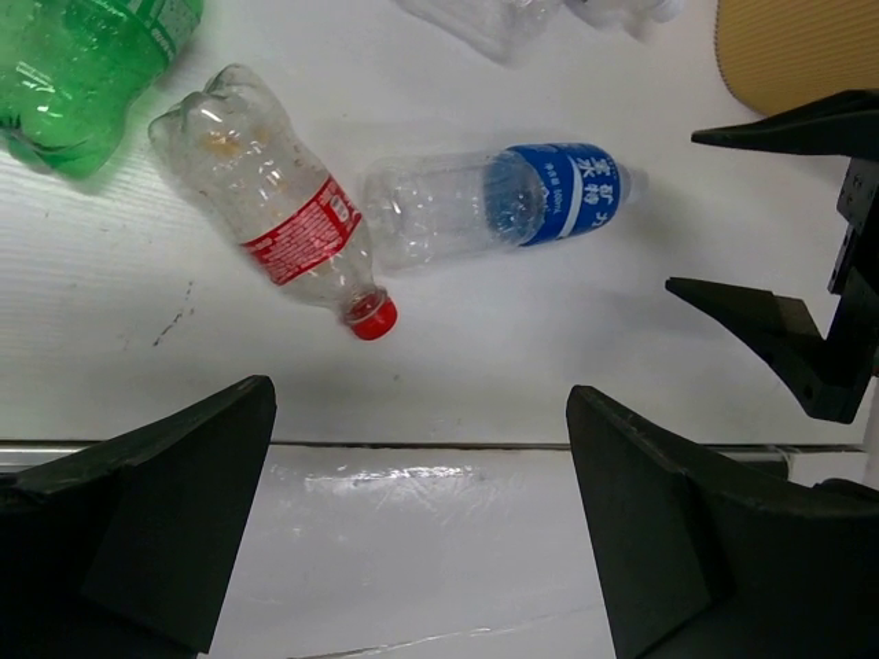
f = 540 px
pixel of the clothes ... not found
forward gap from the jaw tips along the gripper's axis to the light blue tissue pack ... not in this picture
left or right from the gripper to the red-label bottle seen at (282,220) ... left
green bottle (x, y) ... (83,62)
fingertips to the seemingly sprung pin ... no seemingly sprung pin visible
